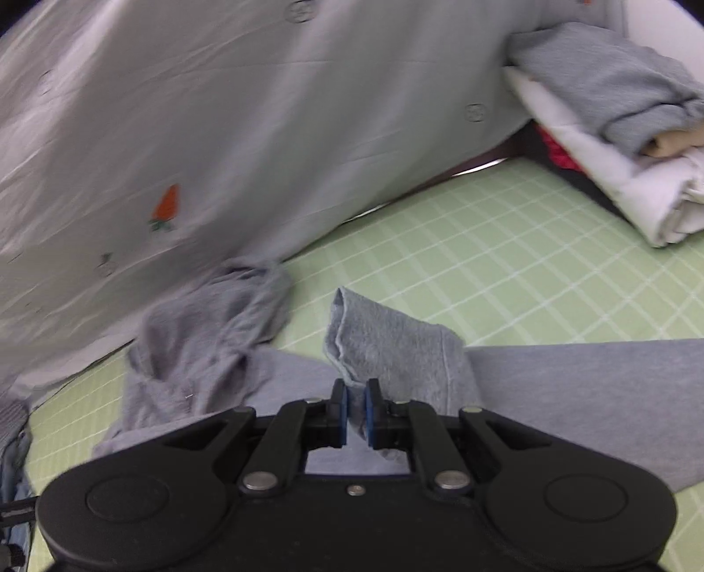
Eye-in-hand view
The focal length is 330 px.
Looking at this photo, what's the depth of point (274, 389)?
27.5 cm
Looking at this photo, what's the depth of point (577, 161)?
30.7 cm
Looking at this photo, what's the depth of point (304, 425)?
8.2 cm
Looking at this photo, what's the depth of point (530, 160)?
43.5 cm
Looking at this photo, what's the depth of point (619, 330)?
21.2 cm
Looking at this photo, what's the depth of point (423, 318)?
29.3 cm
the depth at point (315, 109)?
30.2 cm
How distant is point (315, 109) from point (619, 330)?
36.3 cm
